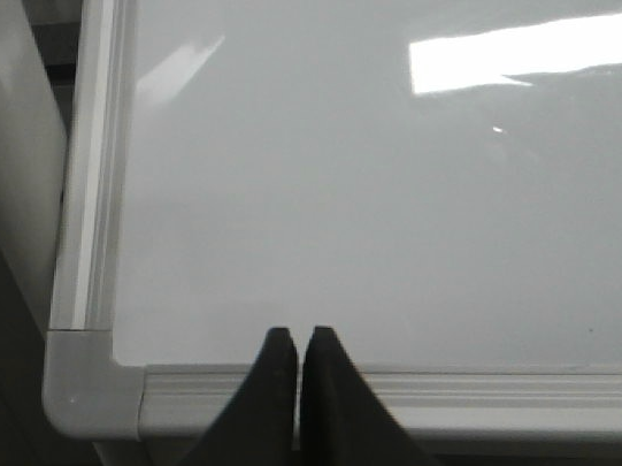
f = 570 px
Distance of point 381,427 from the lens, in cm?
8.0 centimetres
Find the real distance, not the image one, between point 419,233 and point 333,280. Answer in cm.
2.9 centimetres
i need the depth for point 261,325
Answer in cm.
17.2 centimetres
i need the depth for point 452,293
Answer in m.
0.167 metres
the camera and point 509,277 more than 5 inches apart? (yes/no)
yes
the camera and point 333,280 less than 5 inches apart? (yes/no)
no
